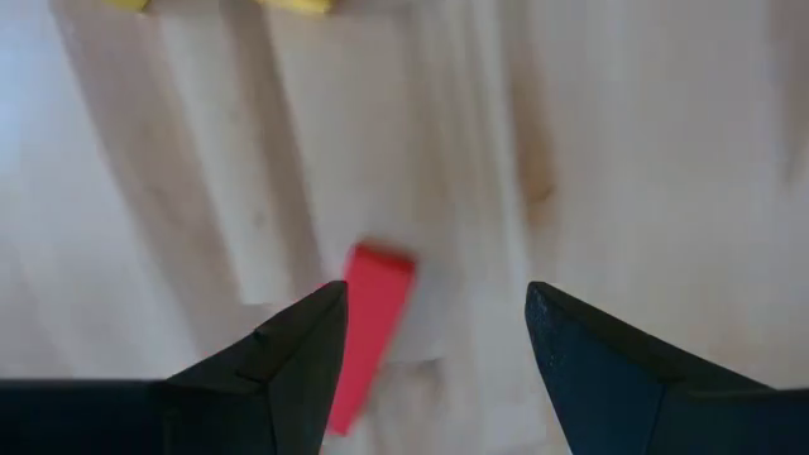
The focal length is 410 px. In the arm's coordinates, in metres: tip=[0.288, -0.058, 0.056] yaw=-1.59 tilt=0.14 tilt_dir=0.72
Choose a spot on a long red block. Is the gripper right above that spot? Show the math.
Long red block: at (381, 272)
Going straight down, the gripper lands at: (446, 237)
Offset right in the picture ≈ -0.027 m
Offset up in the picture ≈ -0.012 m
Picture right, in the arm's axes = (cos(yaw), sin(yaw)) = (cos(-1.59), sin(-1.59)) = (-0.019, -1.000)
Picture up, in the arm's axes = (-sin(yaw), cos(yaw)) = (1.000, -0.019)
Move = offset right × picture right + offset up × picture up = -0.027 × (-0.019, -1.000) + (-0.012) × (1.000, -0.019) = (-0.011, 0.027) m
Goal = tip + move = (0.288, -0.058) + (-0.011, 0.027) = (0.277, -0.031) m
Distance to move = √((-0.011)² + 0.027²) = 0.029 m
Lined up (within 0.02 m)? 0.029 ≥ 0.02, so no
